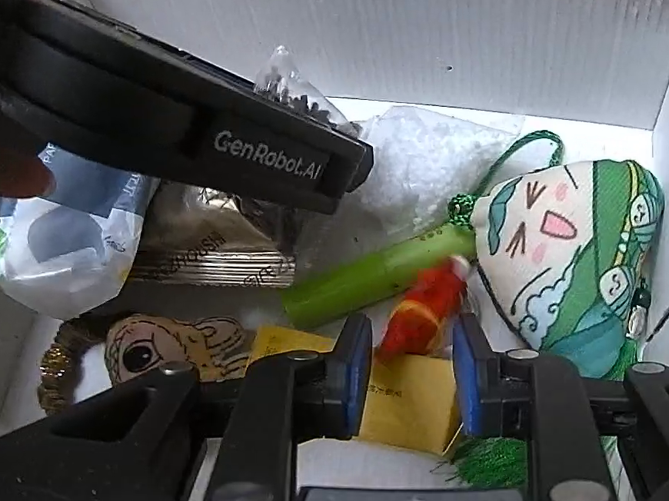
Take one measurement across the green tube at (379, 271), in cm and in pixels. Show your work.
Real span: about 1.7 cm
Opposite edges: (372, 253), (389, 297)
Span in pixels = sqrt((389 - 372)^2 + (297 - 253)^2) = 47 px
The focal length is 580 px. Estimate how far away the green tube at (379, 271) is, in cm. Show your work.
Depth = focal length * real span / span in pixels = 580 * 1.7 / 47 = 21.0 cm
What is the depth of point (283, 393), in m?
0.081
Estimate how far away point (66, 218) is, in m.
0.185
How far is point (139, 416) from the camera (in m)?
0.077
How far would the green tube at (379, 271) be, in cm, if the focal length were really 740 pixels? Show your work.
Depth = focal length * real span / span in pixels = 740 * 1.7 / 47 = 26.8 cm
